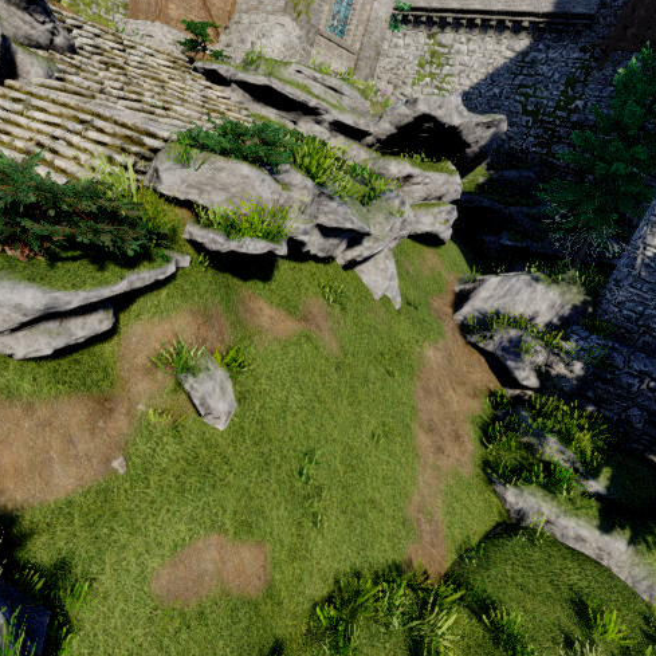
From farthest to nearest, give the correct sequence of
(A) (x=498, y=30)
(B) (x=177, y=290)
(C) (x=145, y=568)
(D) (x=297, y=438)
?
(A) (x=498, y=30) → (D) (x=297, y=438) → (B) (x=177, y=290) → (C) (x=145, y=568)

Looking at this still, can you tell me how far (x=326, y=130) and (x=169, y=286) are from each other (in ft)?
39.4

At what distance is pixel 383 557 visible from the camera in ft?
27.9

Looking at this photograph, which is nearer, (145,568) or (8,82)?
(145,568)

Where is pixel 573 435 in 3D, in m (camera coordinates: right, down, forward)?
(6.56, 2.86, 11.83)

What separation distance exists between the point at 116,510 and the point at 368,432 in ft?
17.7

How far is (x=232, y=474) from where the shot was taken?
6.95 m

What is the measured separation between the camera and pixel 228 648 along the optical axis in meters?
5.96

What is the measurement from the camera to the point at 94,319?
594 centimetres

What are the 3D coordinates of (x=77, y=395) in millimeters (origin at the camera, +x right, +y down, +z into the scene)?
(-3478, 921, 5861)

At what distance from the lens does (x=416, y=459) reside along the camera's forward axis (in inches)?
406

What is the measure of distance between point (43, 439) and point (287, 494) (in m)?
3.90

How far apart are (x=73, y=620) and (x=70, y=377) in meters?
2.89

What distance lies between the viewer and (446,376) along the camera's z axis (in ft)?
42.0

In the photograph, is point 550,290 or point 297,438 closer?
point 297,438

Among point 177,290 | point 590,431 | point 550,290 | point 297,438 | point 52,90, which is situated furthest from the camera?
point 550,290

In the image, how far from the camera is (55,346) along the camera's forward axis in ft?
18.2

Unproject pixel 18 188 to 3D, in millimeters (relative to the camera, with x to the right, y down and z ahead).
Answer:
(-3930, -1770, 5254)

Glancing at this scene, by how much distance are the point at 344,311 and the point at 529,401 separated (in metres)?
6.86

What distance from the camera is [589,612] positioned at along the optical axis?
855cm

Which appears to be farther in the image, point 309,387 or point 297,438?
point 309,387

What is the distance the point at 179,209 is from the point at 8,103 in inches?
170

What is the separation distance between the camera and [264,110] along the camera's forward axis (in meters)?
15.5
